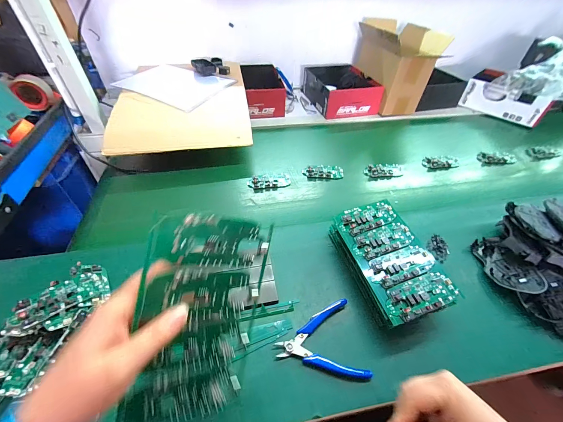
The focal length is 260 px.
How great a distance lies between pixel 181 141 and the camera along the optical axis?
622mm

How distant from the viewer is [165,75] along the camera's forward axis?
2.726 ft

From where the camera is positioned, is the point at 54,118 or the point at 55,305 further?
the point at 54,118

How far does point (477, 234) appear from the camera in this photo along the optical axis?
50.2cm

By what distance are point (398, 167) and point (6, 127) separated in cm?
89.3

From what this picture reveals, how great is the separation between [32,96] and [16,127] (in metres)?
0.33

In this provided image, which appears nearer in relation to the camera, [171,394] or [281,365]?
[171,394]

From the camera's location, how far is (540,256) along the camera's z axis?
43.3cm

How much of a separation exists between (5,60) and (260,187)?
0.76 meters

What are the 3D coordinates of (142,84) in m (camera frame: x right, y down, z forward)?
(-0.426, -0.387, 0.789)

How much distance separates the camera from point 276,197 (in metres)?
0.58

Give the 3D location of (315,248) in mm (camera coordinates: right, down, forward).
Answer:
(64, 70, 477)

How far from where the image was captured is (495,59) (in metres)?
1.08

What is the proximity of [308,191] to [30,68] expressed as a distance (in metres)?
0.84

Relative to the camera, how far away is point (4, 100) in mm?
562

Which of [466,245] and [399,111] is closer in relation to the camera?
[466,245]

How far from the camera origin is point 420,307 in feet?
1.13

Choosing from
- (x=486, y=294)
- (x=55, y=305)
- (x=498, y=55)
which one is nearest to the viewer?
(x=55, y=305)

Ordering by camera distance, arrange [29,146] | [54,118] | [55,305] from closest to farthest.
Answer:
[55,305], [29,146], [54,118]

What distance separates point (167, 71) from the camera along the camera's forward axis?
0.84 metres

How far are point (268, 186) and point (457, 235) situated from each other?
40.7 cm

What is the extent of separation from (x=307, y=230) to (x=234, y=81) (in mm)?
532

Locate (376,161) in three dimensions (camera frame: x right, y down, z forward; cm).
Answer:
(25.3, -13.1, 68.8)
